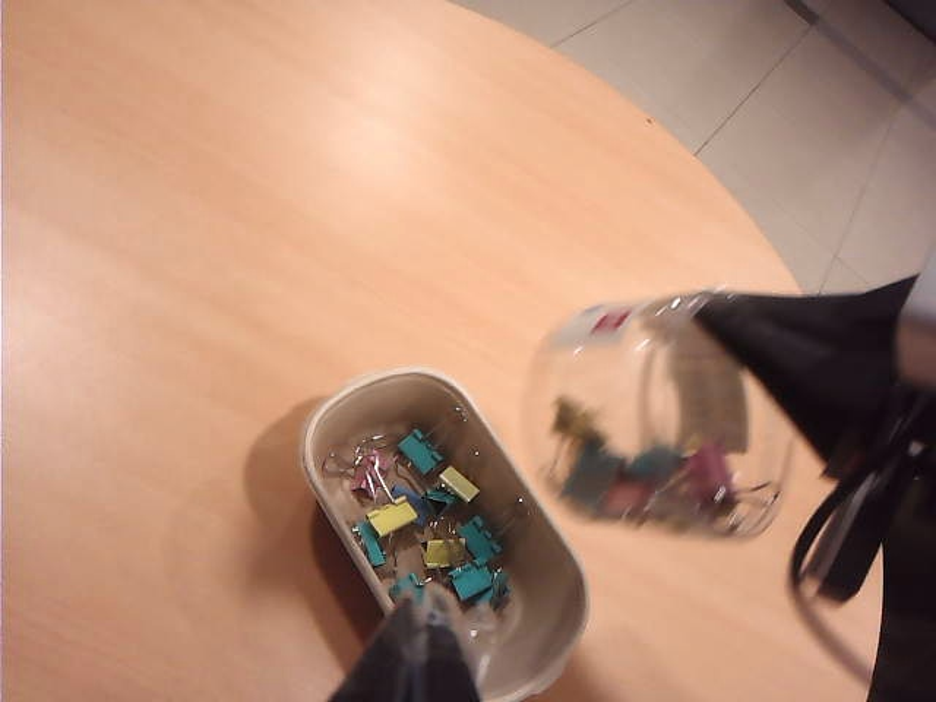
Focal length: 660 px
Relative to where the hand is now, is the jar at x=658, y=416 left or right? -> right
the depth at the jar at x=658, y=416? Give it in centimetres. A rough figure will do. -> 27
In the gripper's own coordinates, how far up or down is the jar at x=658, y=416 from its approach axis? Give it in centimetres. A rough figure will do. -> 8 down
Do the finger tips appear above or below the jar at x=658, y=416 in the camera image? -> below
